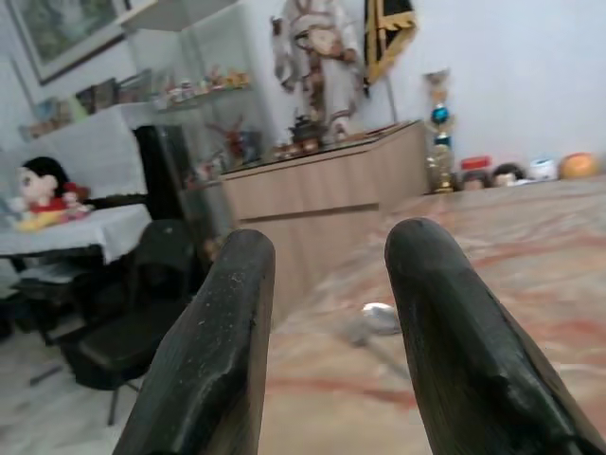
> Distance of pixel x=534, y=301 from the lens (mm)?
~434 mm.
> Find the distance between pixel x=224, y=338 and the camera. (in mm)
~61 mm.
> Let me know the depth of pixel x=382, y=146. (in mm)
~1096 mm.
